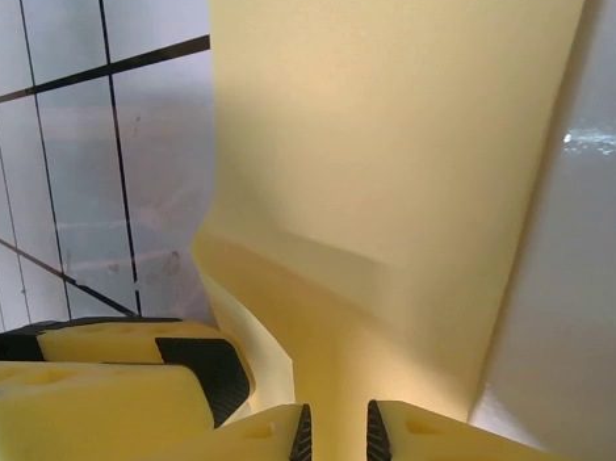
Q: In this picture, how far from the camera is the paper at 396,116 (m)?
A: 0.10 metres
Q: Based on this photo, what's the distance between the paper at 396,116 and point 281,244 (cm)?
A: 5 centimetres
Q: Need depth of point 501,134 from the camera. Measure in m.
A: 0.09 metres
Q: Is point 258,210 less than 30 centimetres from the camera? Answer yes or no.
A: yes
